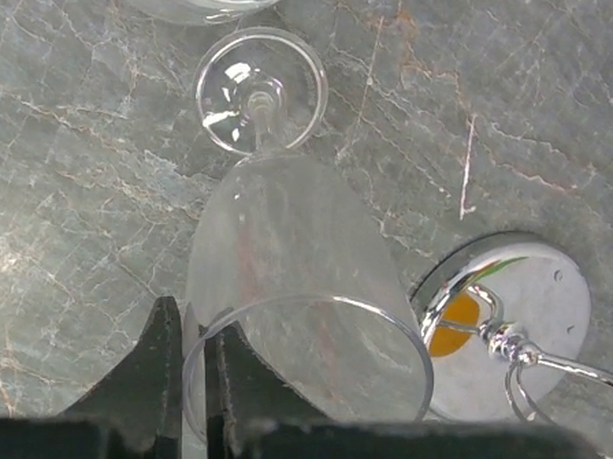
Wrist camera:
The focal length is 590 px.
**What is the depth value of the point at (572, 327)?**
455 mm

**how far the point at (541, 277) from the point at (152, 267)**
261 mm

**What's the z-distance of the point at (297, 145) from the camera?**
349 mm

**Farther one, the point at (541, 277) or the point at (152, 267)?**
the point at (541, 277)

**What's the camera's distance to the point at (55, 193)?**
303 mm

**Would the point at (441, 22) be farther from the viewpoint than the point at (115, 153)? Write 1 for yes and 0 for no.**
1

